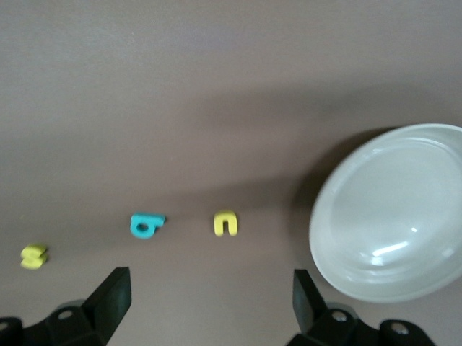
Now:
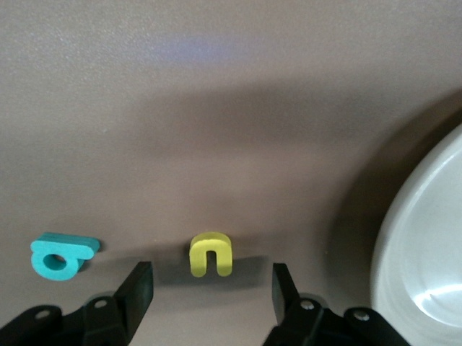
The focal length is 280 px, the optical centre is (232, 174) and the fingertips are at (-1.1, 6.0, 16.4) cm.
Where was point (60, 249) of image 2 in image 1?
[145, 220]
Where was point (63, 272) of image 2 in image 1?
[147, 233]
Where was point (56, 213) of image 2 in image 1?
[143, 201]
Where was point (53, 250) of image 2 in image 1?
[141, 221]
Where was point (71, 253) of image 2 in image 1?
[151, 222]
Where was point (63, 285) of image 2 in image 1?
[143, 241]
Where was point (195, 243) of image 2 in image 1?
[217, 216]
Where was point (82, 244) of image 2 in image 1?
[157, 217]
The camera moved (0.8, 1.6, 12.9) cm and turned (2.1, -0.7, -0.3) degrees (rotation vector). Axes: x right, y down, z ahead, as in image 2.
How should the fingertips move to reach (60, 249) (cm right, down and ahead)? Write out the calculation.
Match in image 1: (145, 220)
Lens distortion: small
Corrected for the turn = (145, 220) rotated by (-2.1, 0.7, 0.3) degrees = (148, 230)
Disparity in x = 148 - 60 = 88 px
Pixels from centre = 148 - 232 = -84 px
Depth = (focal length * move right - pixels from centre * move ahead) / disparity = (280 * 0.8 - (-84) * 12.9) / 88 = (224 - (-1083.6)) / 88 = 1307.6 / 88 = 14.9 cm
Right of the camera = (x - centre x) * depth / focal length = (60 - 232) * 14.9 / 280 = -9.2 cm
Down from the camera = (y - centre y) * depth / focal length = (249 - 174) * 14.9 / 280 = 4.0 cm
Offset = (right, down, depth) - fingertips = (-9.2, 4.0, 14.9) - (-1.1, 6.0, 16.4) = (-8.1, -2.0, -1.5) cm
Would closing now pinch that exact spot? no
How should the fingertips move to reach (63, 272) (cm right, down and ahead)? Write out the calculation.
Match in image 1: (147, 233)
Lens distortion: small
Corrected for the turn = (147, 233) rotated by (-2.1, 0.7, 0.3) degrees = (150, 243)
Disparity in x = 150 - 63 = 87 px
Pixels from centre = 150 - 232 = -82 px
Depth = (focal length * move right - pixels from centre * move ahead) / disparity = (280 * 0.8 - (-82) * 12.9) / 87 = (224 - (-1057.8)) / 87 = 1281.8 / 87 = 14.7 cm
Right of the camera ≈ -9.0 cm
Down from the camera ≈ 5.3 cm
Offset = (right, down, depth) - fingertips = (-9.0, 5.3, 14.7) - (-1.1, 6.0, 16.4) = (-7.9, -0.7, -1.7) cm
Would closing now pinch that exact spot? no
